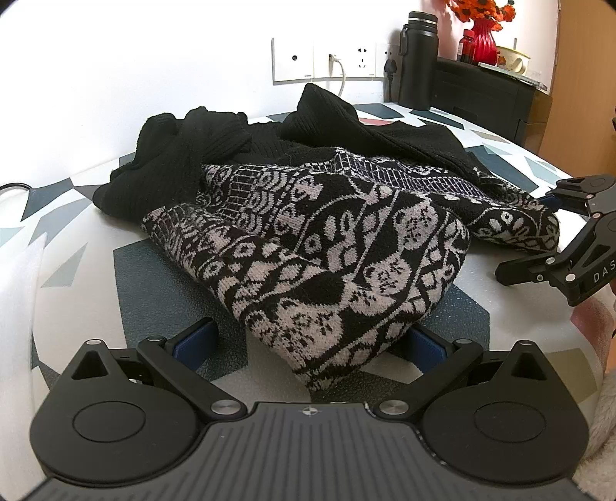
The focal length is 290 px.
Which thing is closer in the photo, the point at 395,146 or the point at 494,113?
the point at 395,146

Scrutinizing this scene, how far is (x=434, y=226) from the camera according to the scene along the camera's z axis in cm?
16.6

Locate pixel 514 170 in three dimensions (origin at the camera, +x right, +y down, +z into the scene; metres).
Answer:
(0.331, -0.133, 0.357)

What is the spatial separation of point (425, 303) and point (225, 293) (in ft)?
0.342

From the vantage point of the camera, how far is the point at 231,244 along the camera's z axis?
0.148 m

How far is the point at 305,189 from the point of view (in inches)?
6.94

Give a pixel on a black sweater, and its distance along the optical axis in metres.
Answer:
(331,239), 0.168 metres

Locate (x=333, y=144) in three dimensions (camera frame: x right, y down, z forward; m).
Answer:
(0.027, -0.122, 0.303)

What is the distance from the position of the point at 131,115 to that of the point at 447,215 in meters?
0.464

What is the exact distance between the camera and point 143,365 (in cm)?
8.0

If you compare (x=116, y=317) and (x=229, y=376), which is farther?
(x=116, y=317)

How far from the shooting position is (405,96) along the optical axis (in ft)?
1.888

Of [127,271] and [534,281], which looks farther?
[127,271]

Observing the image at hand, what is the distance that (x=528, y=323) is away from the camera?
0.154m

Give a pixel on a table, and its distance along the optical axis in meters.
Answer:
(77,293), 0.168 meters

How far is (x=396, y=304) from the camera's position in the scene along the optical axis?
13.4 centimetres

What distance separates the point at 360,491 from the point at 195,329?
0.102 meters

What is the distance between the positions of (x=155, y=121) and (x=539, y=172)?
1.873ft

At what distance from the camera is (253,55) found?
0.411 meters
